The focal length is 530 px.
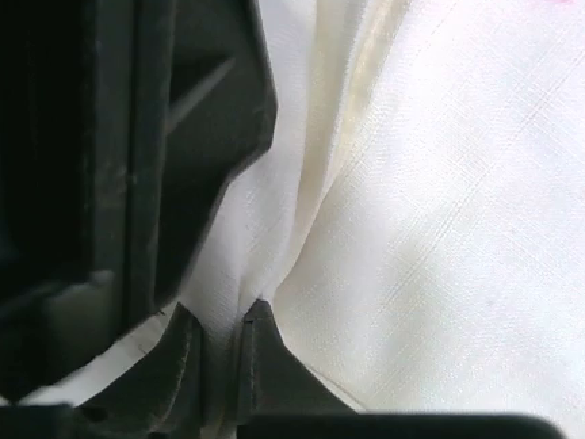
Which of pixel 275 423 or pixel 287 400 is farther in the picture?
pixel 287 400

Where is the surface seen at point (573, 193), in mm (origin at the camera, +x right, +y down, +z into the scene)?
(84, -8, 166)

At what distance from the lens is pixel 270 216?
0.14 m

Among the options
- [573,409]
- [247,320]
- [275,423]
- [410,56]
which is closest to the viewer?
[275,423]

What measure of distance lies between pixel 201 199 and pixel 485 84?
0.339ft

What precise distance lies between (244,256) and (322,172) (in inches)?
1.44

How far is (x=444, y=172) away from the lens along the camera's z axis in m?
0.16

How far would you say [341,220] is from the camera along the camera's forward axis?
16.0 centimetres

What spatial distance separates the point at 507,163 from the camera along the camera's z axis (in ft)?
0.53

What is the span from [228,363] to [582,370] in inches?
4.81

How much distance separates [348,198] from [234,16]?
83 millimetres

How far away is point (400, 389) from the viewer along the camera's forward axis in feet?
0.56

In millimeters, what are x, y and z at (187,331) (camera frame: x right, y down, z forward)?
(-23, 25, 115)

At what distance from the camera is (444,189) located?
0.531 ft

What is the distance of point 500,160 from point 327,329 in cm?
7.2

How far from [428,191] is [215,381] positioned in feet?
0.28

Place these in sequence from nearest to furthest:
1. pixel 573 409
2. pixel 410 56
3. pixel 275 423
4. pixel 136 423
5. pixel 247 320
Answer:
pixel 275 423 < pixel 136 423 < pixel 247 320 < pixel 410 56 < pixel 573 409

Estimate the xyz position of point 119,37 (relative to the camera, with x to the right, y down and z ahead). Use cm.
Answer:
(-1.6, -1.7, 4.9)

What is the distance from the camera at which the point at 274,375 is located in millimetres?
90

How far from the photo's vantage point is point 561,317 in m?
0.17

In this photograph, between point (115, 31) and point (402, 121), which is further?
point (402, 121)

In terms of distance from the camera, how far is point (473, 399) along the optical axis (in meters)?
0.17

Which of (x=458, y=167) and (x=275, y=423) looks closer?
(x=275, y=423)
